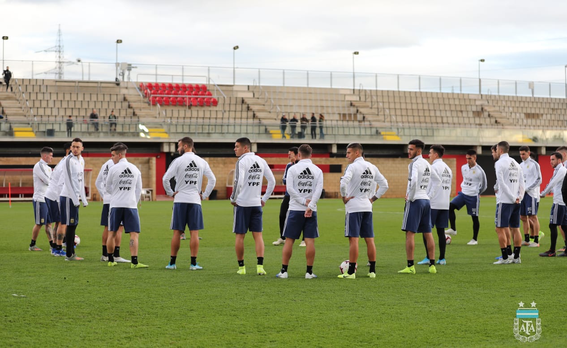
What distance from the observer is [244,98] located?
43.3 meters

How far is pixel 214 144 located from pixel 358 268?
27535mm

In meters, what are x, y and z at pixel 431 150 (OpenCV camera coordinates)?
(2.42, -0.38, 10.64)

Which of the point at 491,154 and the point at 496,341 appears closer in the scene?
the point at 496,341

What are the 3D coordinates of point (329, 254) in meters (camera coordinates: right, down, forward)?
(0.85, 1.48, 11.84)

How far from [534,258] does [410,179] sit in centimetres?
338

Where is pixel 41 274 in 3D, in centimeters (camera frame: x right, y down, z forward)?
(-339, 140, 907)

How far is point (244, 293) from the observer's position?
24.9ft

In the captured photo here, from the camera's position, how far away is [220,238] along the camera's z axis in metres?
14.9

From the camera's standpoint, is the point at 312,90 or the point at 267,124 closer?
the point at 267,124

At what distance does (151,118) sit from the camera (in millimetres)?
38375

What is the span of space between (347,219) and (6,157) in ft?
92.4

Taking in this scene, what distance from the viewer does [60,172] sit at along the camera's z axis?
1153 centimetres

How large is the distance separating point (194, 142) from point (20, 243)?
22778 millimetres

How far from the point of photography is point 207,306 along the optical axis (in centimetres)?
680

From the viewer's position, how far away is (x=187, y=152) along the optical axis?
9680mm

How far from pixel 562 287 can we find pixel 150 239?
30.1 feet

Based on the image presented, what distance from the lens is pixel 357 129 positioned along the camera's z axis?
38844mm

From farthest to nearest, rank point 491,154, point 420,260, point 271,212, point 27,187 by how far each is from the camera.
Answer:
point 491,154
point 27,187
point 271,212
point 420,260

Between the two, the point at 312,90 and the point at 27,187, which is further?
the point at 312,90

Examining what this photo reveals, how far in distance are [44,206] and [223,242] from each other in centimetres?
380

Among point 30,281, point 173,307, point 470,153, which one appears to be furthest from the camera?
point 470,153

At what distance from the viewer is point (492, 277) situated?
8812 mm
